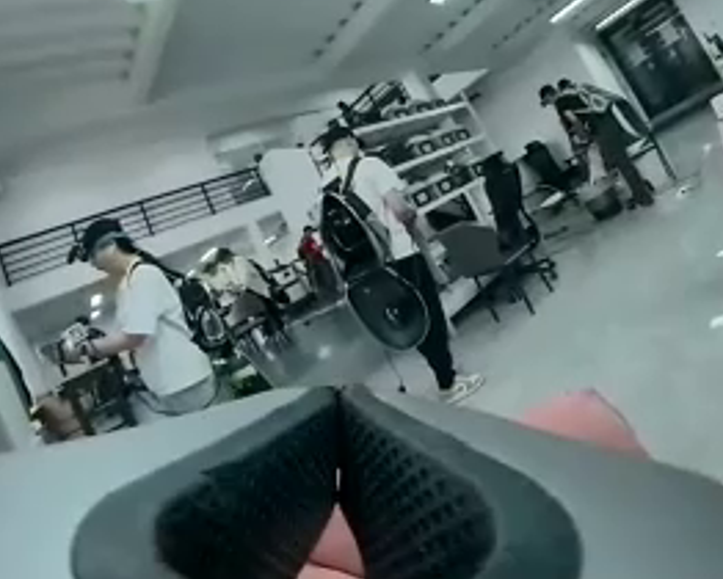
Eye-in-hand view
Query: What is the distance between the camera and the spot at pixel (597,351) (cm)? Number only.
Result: 209
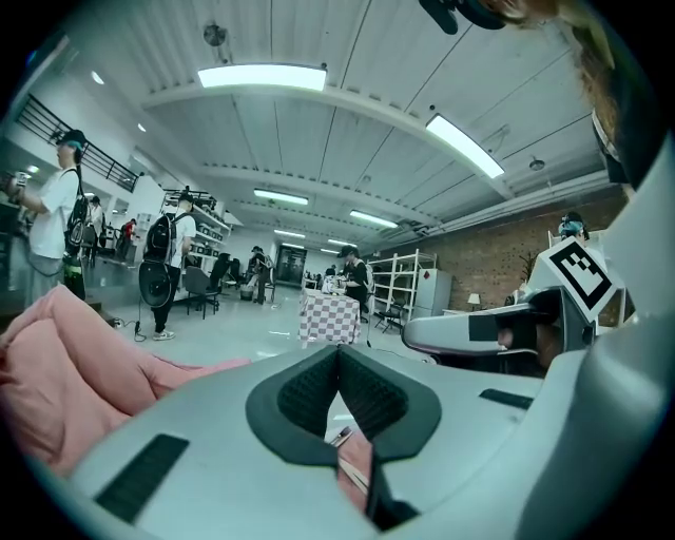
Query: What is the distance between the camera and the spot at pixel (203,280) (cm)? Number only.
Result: 214
